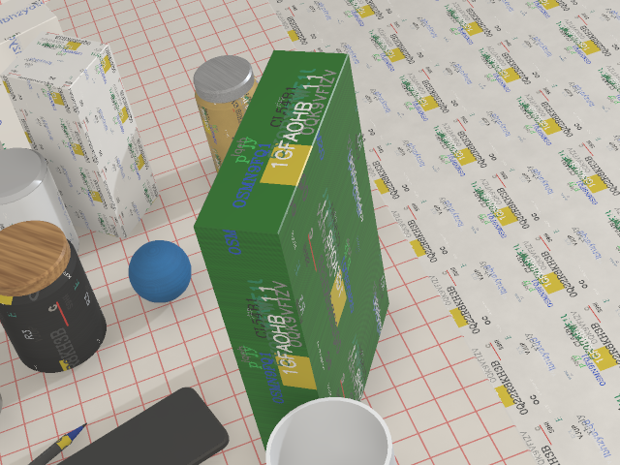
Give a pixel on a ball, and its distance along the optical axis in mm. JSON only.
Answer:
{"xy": [160, 271], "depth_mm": 1049}

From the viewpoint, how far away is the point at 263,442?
92.4 cm

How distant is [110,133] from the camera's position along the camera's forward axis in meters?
1.091

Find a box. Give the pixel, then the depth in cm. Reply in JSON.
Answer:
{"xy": [296, 239], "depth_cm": 77.2}

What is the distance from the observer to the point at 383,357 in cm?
100.7

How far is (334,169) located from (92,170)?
332 mm

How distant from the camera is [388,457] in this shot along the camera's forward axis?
81.1 centimetres

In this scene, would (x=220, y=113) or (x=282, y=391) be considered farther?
(x=220, y=113)

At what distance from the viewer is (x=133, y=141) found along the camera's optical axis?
1127mm

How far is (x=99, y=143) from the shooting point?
1.079 metres

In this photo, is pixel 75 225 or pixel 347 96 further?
pixel 75 225

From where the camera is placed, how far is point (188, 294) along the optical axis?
3.582ft

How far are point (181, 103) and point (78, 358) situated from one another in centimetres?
35.7

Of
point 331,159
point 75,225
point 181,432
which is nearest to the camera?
point 331,159

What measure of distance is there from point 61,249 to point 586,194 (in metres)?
1.467

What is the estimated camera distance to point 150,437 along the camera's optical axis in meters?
0.977

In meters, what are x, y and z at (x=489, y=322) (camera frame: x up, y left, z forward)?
(-0.156, -0.313, 2.080)

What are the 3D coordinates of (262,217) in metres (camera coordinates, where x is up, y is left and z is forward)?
(0.009, 0.030, 0.747)

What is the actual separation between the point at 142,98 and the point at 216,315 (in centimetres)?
33.7
